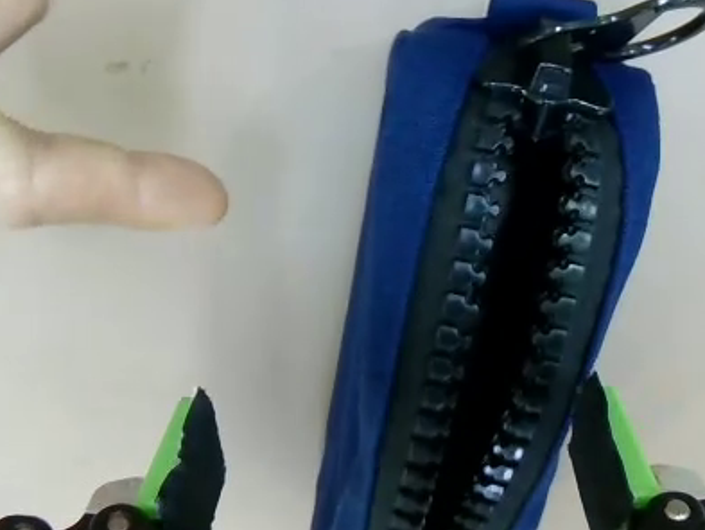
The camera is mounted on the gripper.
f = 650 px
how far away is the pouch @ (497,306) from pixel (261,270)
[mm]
125 mm

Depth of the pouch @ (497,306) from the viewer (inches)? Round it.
6 in

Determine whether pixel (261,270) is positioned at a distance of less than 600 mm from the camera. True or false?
True

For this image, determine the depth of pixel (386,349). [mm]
162 mm

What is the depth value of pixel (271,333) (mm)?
265 mm

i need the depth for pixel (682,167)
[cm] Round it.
23 cm

